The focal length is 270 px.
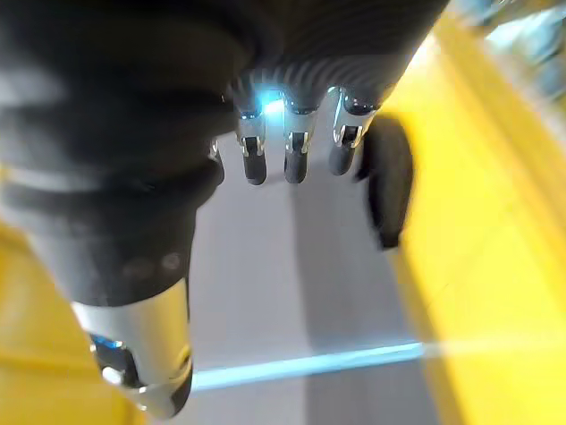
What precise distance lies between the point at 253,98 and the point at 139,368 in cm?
8.2

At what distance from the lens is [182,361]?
0.281ft

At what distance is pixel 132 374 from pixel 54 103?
0.228 ft

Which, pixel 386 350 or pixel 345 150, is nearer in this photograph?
pixel 345 150

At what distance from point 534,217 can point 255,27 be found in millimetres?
278

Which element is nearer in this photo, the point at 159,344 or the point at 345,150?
the point at 159,344

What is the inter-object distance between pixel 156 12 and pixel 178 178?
27mm

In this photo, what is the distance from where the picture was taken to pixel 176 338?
74 mm

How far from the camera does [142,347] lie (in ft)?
0.224

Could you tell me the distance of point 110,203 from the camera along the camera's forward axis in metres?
0.050

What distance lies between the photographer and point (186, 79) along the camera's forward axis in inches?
1.84

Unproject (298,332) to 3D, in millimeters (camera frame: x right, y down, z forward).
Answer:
(51, 391, 875)

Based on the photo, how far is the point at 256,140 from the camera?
0.465 ft

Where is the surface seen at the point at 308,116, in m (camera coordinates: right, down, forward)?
(0.011, -0.043, 0.123)

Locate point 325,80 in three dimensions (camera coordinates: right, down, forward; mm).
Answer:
(11, -33, 70)

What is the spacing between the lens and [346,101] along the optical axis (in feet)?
0.337

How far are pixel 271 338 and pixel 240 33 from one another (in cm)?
95.2

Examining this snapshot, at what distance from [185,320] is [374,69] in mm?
83

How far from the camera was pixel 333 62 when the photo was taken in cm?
6.5

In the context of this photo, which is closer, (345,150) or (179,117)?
(179,117)

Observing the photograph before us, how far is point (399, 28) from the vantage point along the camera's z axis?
5.6 cm

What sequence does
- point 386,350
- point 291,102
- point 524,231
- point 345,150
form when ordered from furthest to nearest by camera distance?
1. point 386,350
2. point 524,231
3. point 345,150
4. point 291,102

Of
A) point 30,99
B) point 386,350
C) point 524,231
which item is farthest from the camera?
point 386,350
